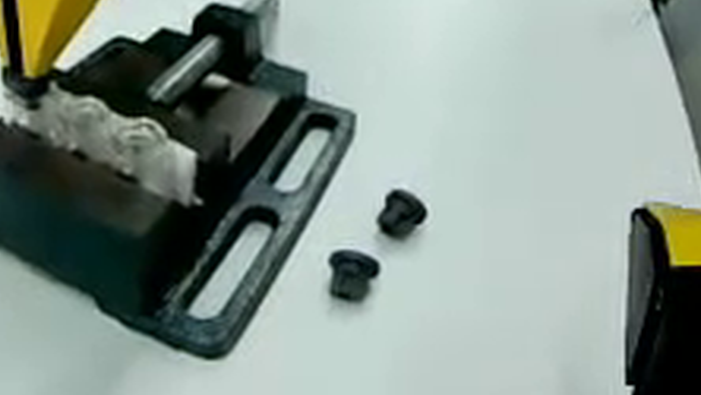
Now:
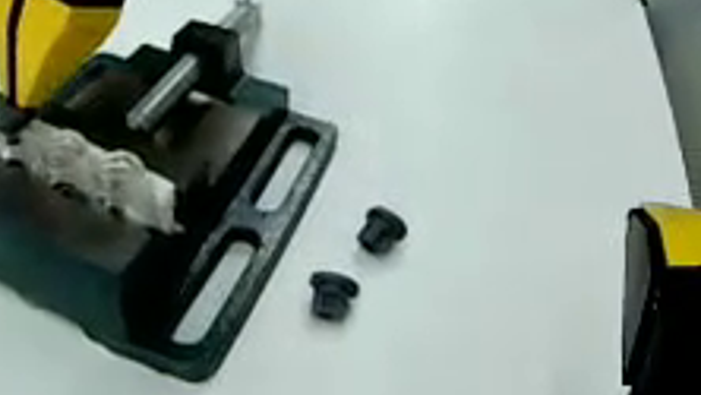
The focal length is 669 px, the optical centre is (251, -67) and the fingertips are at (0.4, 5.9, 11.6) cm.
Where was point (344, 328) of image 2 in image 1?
[362, 307]
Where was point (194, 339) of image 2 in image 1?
[210, 315]
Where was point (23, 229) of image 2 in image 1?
[40, 191]
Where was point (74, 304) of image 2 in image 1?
[88, 276]
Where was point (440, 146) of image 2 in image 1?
[458, 138]
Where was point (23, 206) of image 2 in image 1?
[41, 169]
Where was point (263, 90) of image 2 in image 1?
[282, 74]
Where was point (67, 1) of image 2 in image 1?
out of view
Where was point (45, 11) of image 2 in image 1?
out of view
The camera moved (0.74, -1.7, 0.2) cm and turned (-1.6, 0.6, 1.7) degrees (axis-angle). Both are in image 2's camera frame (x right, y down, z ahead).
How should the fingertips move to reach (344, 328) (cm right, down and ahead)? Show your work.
Match in image 1: (362, 307)
Lens distortion: too large to triangulate
Depth by eye ≈ 21.1 cm
Right of the camera ≈ 3.4 cm
Down from the camera ≈ 14.3 cm
From the fingertips = (right, down, depth) - fingertips = (3.4, 14.3, 21.1) - (0.4, 5.9, 11.6) = (3.0, 8.4, 9.5) cm
Would the fingertips close on that exact spot? no
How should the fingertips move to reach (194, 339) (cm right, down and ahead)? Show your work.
Match in image 1: (210, 315)
Lens distortion: too large to triangulate
Depth by eye ≈ 20.1 cm
Right of the camera ≈ -2.0 cm
Down from the camera ≈ 14.1 cm
From the fingertips = (right, down, depth) - fingertips = (-2.0, 14.1, 20.1) - (0.4, 5.9, 11.6) = (-2.4, 8.2, 8.5) cm
Would the fingertips close on that exact spot? no
